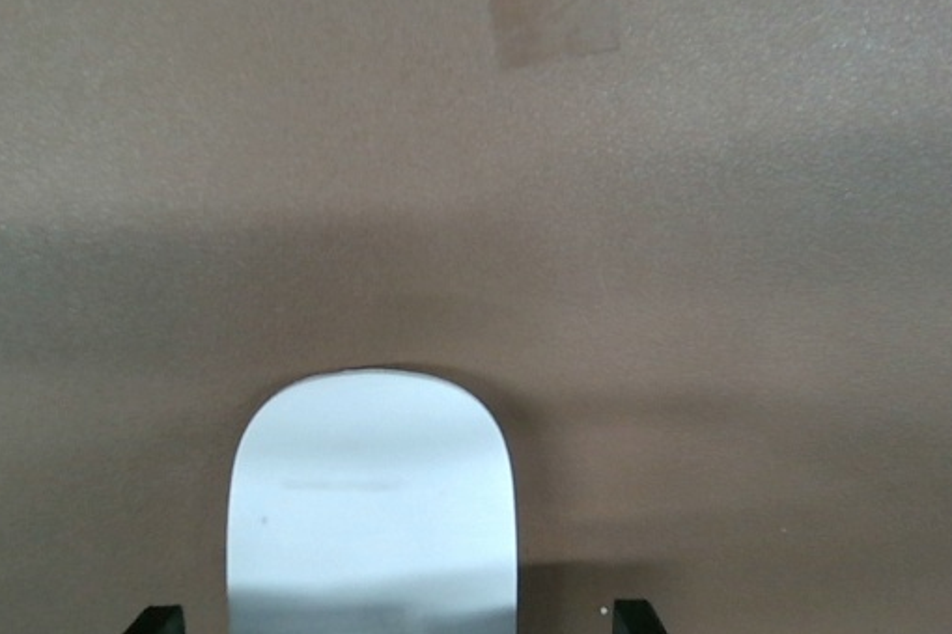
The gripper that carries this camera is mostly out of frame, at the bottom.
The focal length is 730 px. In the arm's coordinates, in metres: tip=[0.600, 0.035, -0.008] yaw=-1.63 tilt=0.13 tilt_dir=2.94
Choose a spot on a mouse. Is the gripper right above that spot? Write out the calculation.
Mouse: pixel (374, 588)
Spot straight below the gripper: (402, 616)
Gap right in the picture ≈ -0.004 m
Gap up in the picture ≈ 0.018 m
Picture right, in the arm's axes = (cos(yaw), sin(yaw)) = (cos(-1.63), sin(-1.63)) = (-0.059, -0.998)
Picture up, in the arm's axes = (-sin(yaw), cos(yaw)) = (0.998, -0.059)
Move = gap right × picture right + gap up × picture up = -0.004 × (-0.059, -0.998) + 0.018 × (0.998, -0.059) = (0.018, 0.003) m
New position = tip + move = (0.600, 0.035) + (0.018, 0.003) = (0.618, 0.038) m
Distance to move = √(0.018² + 0.003²) = 0.018 m
Lined up (within 0.02 m)? 0.018 < 0.02, so yes
